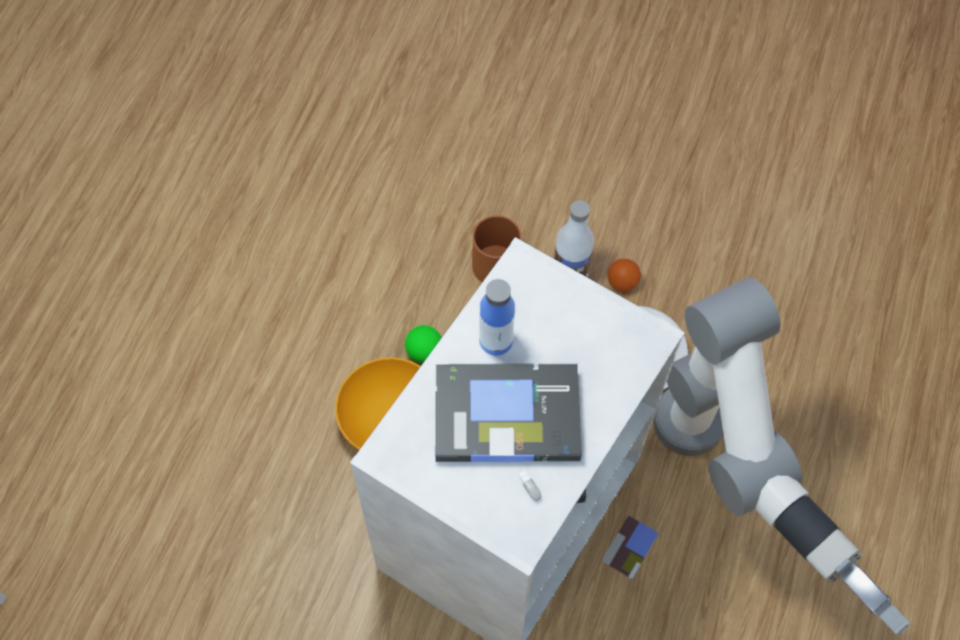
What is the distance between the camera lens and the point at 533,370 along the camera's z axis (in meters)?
1.525

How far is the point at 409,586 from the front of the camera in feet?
6.177

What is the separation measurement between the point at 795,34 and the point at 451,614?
1.282 meters

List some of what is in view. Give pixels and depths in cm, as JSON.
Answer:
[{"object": "ball", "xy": [421, 342], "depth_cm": 201.7}, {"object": "card", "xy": [630, 547], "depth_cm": 193.3}]

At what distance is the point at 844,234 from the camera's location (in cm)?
218.6

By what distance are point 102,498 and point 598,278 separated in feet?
2.914

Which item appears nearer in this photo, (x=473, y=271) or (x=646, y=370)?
(x=646, y=370)

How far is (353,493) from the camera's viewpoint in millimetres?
1968

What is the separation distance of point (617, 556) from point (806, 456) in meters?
0.352

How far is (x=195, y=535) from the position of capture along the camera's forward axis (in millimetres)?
1935

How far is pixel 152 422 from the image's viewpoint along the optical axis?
2.018 meters

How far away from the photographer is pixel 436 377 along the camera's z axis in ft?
4.987

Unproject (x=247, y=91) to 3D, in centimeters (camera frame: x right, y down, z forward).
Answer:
(-43.0, -42.2, 230.9)

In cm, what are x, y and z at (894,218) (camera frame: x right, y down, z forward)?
(73.0, -17.9, 220.1)

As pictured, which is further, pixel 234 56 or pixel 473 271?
pixel 234 56

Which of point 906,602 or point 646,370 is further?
point 906,602

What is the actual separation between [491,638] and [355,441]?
0.374 m

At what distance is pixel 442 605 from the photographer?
6.082 ft
